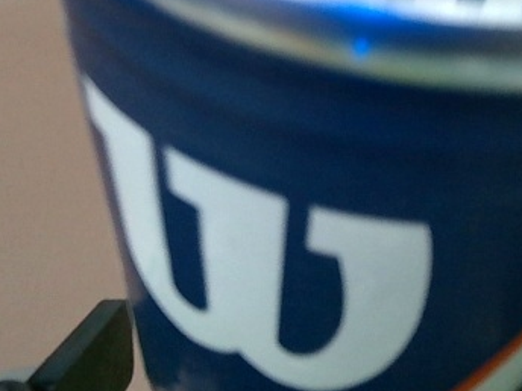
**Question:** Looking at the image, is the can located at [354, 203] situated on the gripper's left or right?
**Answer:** right

